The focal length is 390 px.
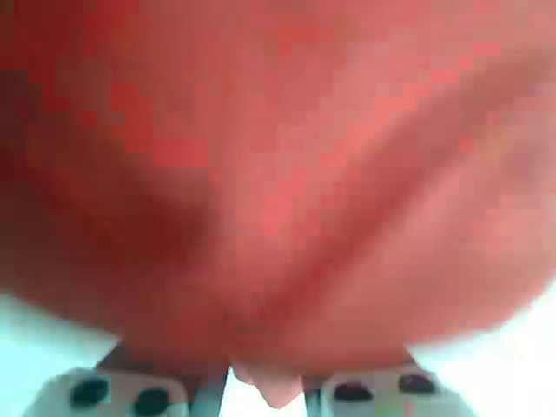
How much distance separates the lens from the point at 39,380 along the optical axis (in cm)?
17.1

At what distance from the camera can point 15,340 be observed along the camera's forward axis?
16.4cm

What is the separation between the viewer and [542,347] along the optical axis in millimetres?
159

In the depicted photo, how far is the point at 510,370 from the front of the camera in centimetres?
16.4

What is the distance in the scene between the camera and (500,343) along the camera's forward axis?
15.8cm

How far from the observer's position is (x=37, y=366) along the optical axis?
16.9cm

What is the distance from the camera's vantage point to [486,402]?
171 mm

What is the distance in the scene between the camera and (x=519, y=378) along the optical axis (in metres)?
0.17
